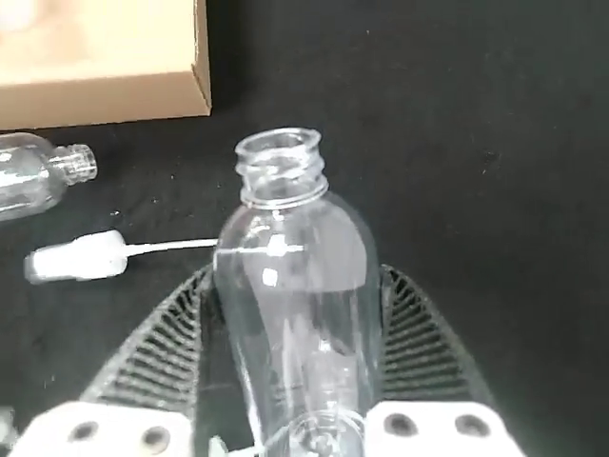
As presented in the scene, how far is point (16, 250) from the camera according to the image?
0.237 m

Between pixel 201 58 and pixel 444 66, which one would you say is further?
pixel 444 66

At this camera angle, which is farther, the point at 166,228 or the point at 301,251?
the point at 166,228

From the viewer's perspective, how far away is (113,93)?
8.53 inches

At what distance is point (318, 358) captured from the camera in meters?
0.116

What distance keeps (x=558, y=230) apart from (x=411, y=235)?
0.265ft

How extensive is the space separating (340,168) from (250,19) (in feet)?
0.349

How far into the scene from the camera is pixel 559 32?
0.853 feet

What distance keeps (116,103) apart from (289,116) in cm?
9.3

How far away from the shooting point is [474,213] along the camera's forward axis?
0.792ft

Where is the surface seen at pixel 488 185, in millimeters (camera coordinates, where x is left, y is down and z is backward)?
(-107, -21, -244)

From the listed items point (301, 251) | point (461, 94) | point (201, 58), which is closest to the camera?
point (301, 251)

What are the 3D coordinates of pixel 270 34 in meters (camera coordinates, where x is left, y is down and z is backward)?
(0.017, -0.113, -0.259)

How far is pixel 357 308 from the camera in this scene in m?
0.115

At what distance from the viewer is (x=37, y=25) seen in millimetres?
261

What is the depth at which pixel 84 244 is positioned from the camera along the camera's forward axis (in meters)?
0.225

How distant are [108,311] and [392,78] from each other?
0.679 ft

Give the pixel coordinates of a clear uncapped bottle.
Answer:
(285, 276)
